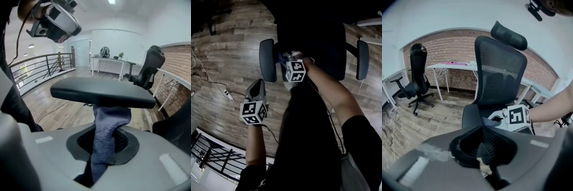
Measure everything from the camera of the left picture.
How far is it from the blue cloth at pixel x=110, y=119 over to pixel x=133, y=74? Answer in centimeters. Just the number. 289
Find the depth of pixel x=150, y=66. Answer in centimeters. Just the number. 57
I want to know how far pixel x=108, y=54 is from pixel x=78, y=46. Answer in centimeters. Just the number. 265
